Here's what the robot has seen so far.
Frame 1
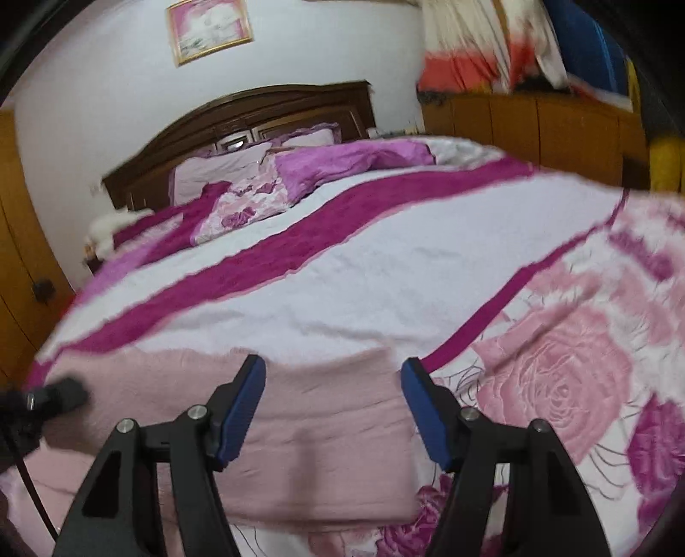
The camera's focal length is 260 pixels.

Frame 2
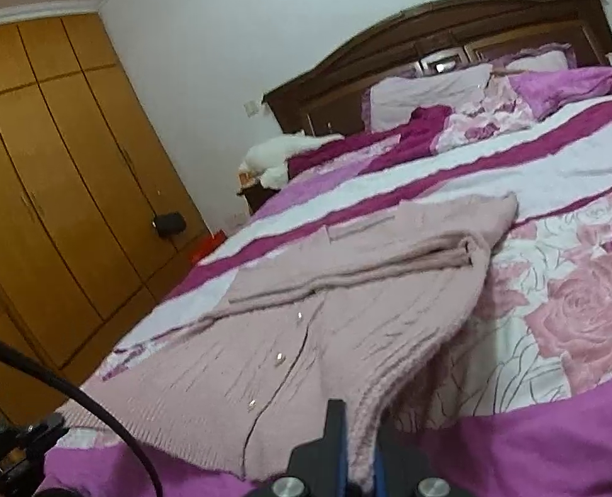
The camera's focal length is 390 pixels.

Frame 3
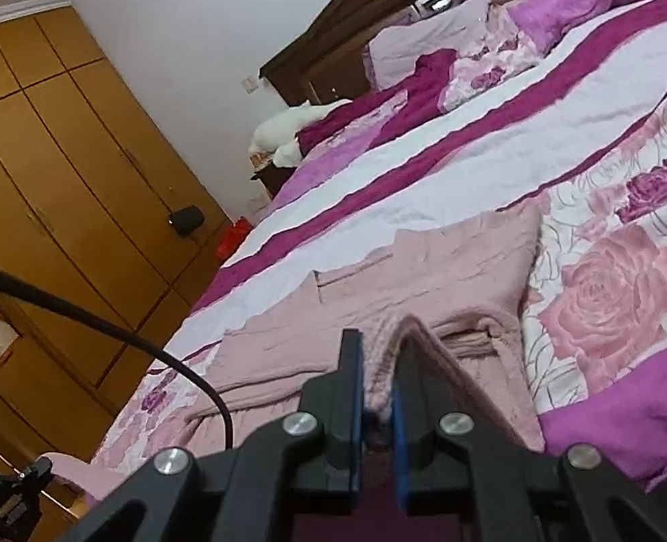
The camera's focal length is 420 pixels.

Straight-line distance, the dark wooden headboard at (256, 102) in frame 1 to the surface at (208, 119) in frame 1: 340 mm.
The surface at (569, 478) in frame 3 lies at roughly 60 mm from the camera.
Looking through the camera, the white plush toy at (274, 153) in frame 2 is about 2187 mm away.
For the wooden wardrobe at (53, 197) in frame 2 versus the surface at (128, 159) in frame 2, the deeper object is the surface at (128, 159) in frame 2.
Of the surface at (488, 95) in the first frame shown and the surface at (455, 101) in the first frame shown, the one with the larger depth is the surface at (455, 101) in the first frame shown.
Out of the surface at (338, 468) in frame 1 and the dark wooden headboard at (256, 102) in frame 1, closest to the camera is the surface at (338, 468) in frame 1.
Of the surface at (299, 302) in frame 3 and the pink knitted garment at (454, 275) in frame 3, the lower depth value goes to the pink knitted garment at (454, 275) in frame 3.
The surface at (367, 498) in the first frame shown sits 121 mm from the camera.
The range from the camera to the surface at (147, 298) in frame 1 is 458 mm.
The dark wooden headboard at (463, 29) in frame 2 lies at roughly 1710 mm from the camera.
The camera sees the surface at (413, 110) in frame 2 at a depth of 1730 mm.
